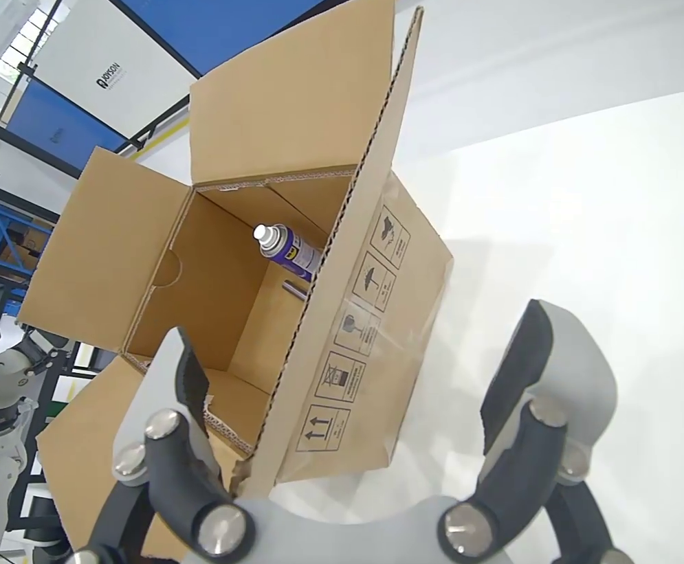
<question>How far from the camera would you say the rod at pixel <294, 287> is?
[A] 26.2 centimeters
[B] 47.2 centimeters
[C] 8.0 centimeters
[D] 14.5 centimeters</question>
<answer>B</answer>
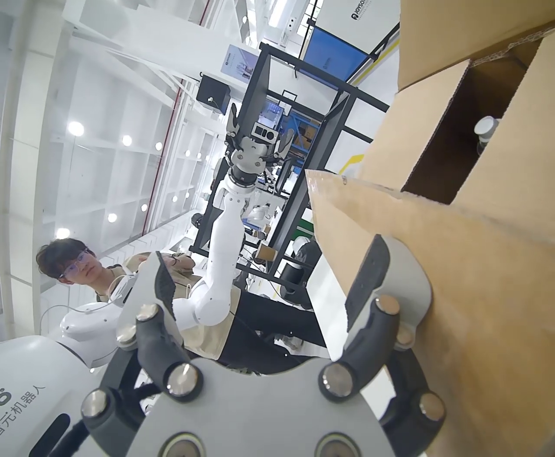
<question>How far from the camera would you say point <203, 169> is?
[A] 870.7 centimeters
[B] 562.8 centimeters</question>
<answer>B</answer>
